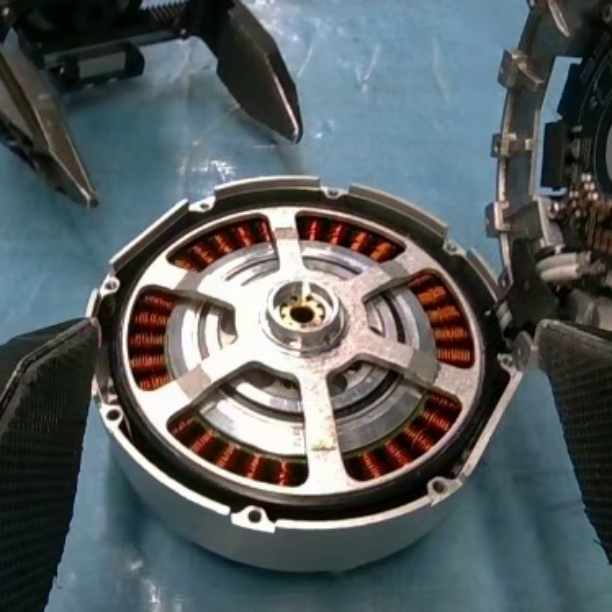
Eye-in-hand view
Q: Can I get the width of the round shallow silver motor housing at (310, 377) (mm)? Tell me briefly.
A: 89 millimetres
